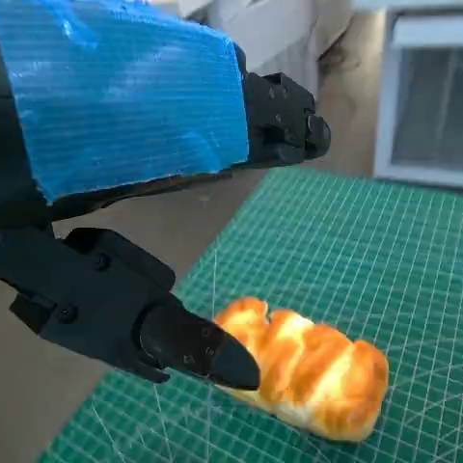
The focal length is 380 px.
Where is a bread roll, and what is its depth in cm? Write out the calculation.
Location: (323, 380)
Endpoints: (277, 415), (315, 324)
Span in pixels = √((315 - 277)² + (415 - 324)²) = 99 px
Real span ≈ 5.6 cm
Depth = focal length · real span / span in pixels = 380 · 5.6 / 99 = 21.5 cm
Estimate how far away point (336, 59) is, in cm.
228.3
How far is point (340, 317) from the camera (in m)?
0.28
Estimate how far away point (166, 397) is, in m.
0.25
